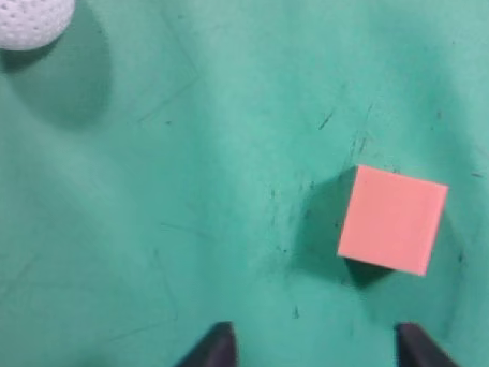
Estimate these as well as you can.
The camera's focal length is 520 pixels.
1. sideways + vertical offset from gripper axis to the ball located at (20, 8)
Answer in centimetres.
To line the gripper up with the ball located at (20, 8) in its own frame, it should move 9.0 centimetres left and 6.3 centimetres up.
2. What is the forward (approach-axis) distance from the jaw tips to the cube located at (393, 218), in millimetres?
I'd say 54 millimetres.
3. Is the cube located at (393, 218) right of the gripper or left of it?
For the cube located at (393, 218), it's right.
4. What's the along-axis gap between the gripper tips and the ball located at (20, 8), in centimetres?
Around 8.1 centimetres forward.
